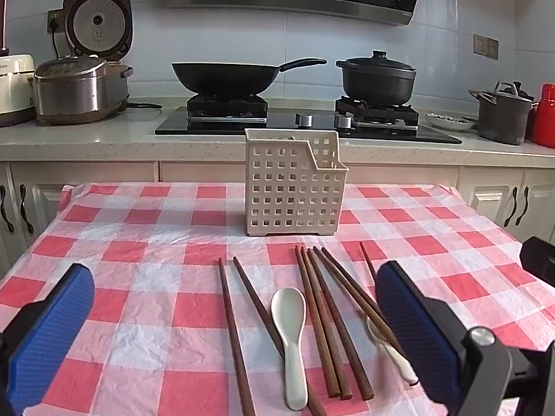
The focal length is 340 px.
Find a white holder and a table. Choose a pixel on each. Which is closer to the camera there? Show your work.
White holder: at (294, 184), depth ≈ 47.8 cm
Table: at (138, 409), depth ≈ 21.6 cm
Comparison: 21.6 < 47.8
Answer: table
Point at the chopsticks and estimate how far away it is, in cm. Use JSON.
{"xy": [327, 327], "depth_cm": 30.8}
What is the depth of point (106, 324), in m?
0.310
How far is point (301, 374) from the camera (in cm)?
24.7
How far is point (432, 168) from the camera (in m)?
0.729
